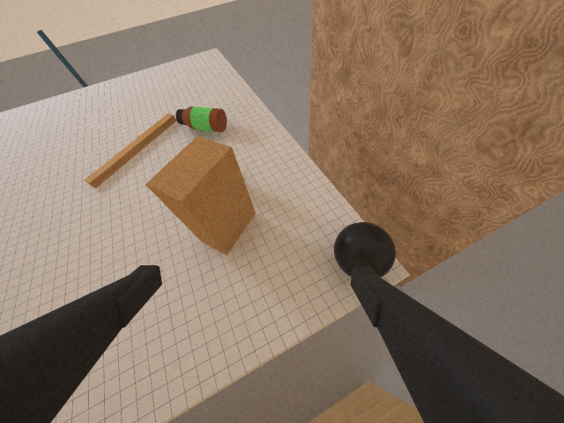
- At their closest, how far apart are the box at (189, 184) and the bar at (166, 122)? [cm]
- 24.8 cm.
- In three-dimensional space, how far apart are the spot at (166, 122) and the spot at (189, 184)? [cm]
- 35.3 cm.
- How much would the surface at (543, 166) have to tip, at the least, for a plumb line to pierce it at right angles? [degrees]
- 90°.
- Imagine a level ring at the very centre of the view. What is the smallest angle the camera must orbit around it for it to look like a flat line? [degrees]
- 58°.
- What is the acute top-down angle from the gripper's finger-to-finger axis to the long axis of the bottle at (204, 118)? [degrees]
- 15°.
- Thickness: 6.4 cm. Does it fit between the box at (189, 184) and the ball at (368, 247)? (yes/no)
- Yes.
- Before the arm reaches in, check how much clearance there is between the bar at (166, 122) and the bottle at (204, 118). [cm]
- 3.1 cm.
